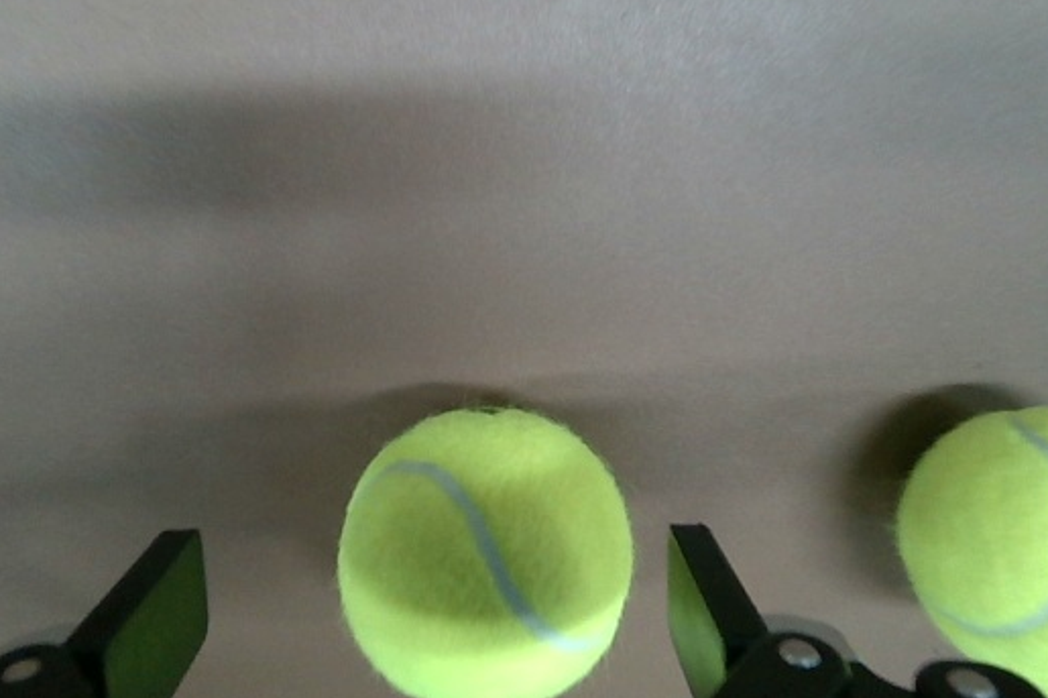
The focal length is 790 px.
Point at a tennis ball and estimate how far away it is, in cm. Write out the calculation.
Pixel: (485, 587)
Endpoints: (338, 561), (633, 561)
Span in pixels = 633 - 338 = 295 px
Actual span: about 6.1 cm
Distance from the camera = focal length * actual span / span in pixels = 790 * 6.1 / 295 = 16.3 cm
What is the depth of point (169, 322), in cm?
19.5
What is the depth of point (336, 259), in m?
0.193
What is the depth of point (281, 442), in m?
0.203
